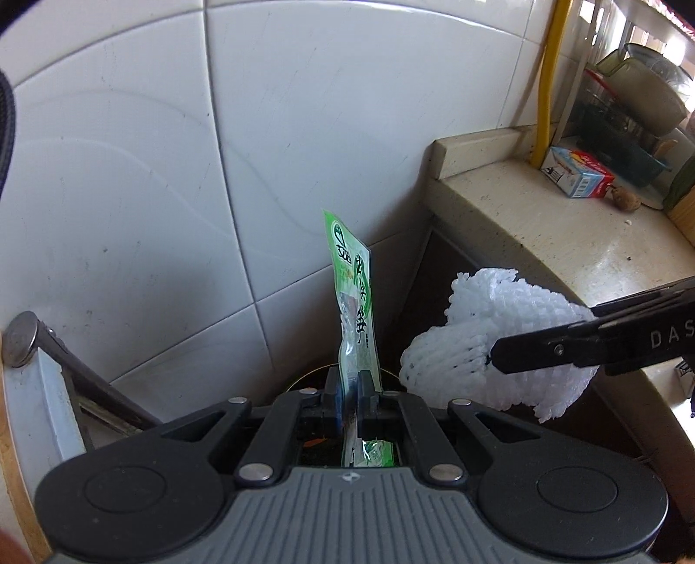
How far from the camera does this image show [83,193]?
4.98 inches

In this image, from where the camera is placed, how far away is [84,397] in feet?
0.58

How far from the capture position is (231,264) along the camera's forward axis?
24.3cm

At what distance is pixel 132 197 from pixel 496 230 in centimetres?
29.3

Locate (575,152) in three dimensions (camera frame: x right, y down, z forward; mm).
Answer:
(321, -209, 342)

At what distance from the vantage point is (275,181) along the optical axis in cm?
21.5

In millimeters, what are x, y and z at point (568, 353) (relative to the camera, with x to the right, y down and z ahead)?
(93, 23, 114)

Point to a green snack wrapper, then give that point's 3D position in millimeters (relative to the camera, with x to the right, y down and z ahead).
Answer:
(353,299), at (2, 0, 148)

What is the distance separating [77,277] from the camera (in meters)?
0.15

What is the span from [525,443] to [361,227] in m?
0.27

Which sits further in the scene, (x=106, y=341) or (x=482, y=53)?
(x=482, y=53)

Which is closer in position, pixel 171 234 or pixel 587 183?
pixel 171 234

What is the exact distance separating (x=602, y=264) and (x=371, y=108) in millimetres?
273

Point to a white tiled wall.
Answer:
(174, 174)

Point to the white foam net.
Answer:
(487, 346)

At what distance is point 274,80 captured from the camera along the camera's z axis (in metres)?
0.16

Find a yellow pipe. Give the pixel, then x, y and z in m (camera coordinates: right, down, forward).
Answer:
[548, 77], at (0.249, -0.278, 0.276)

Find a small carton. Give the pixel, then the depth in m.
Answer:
(579, 178), 0.306 m

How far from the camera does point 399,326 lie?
555 mm

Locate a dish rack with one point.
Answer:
(634, 113)

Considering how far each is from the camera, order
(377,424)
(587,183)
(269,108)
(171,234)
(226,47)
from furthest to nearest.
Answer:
(587,183) → (171,234) → (269,108) → (226,47) → (377,424)

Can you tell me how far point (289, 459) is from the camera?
0.07 m

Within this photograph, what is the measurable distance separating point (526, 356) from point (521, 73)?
0.35 metres
